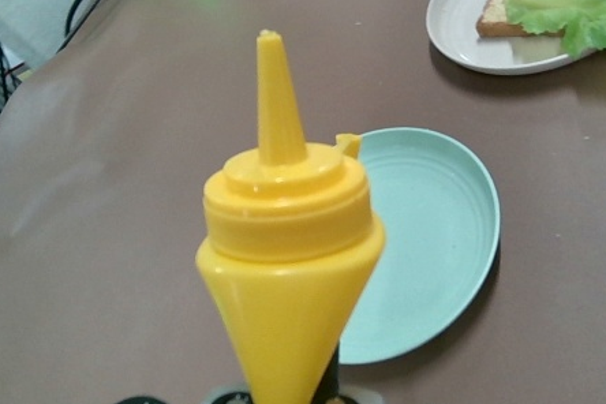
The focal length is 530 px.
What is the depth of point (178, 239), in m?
0.53
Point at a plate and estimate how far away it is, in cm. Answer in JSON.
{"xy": [433, 190], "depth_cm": 42.1}
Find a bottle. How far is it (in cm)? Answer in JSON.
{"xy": [291, 249], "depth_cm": 11.2}
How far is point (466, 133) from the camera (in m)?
0.45
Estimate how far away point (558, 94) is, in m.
0.43
